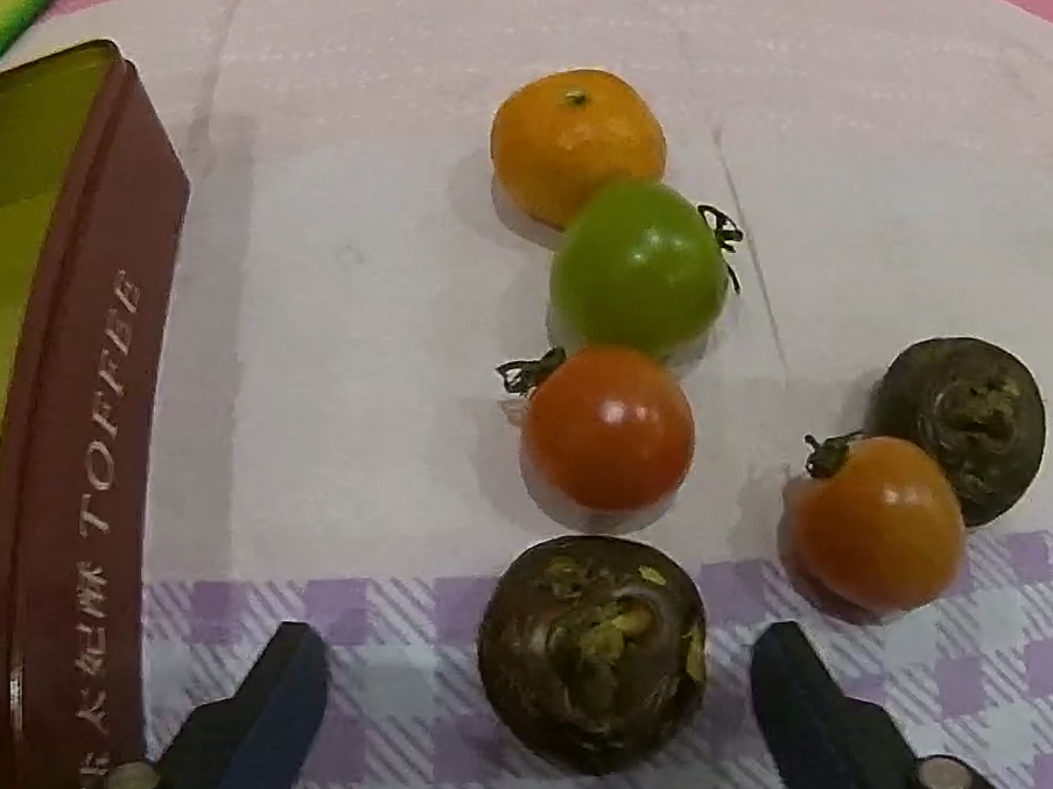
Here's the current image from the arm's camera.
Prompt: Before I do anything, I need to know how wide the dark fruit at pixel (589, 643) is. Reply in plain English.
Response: The true width of the dark fruit at pixel (589, 643) is 3.7 centimetres.

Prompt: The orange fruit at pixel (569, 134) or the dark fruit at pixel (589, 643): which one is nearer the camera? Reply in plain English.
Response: Between the orange fruit at pixel (569, 134) and the dark fruit at pixel (589, 643), the one more in the foreground is the dark fruit.

